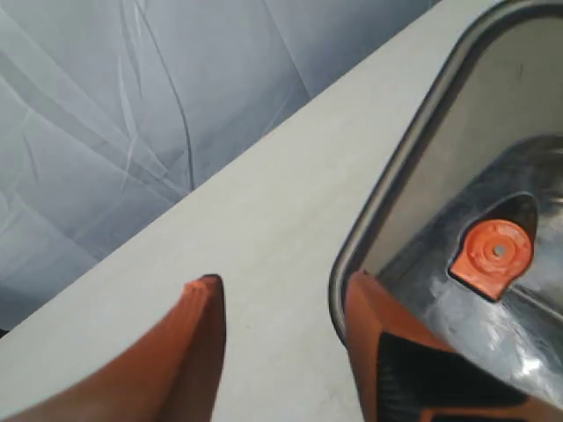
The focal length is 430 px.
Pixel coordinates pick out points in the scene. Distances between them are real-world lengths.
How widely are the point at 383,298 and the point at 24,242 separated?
58.1 centimetres

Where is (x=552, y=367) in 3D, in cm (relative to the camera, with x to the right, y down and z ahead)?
(16.7, 10.8, 26.8)

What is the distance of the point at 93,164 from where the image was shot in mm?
563

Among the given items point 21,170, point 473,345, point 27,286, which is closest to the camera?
point 473,345

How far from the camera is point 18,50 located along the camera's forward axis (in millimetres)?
469

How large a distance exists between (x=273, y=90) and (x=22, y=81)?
0.316 m

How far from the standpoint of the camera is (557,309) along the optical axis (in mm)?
286

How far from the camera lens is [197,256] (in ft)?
1.534

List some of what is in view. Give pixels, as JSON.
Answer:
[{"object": "lid", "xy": [475, 149]}]

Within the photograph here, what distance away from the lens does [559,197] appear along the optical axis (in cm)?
32.3

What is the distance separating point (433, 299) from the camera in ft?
1.050

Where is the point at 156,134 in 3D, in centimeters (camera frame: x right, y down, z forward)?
(-16.8, -7.6, 58.6)

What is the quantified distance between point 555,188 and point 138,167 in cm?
48.3

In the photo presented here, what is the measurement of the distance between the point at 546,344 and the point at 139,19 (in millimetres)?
504

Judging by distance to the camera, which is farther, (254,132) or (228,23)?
(254,132)

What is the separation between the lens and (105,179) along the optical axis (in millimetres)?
579

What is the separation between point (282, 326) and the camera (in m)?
0.368
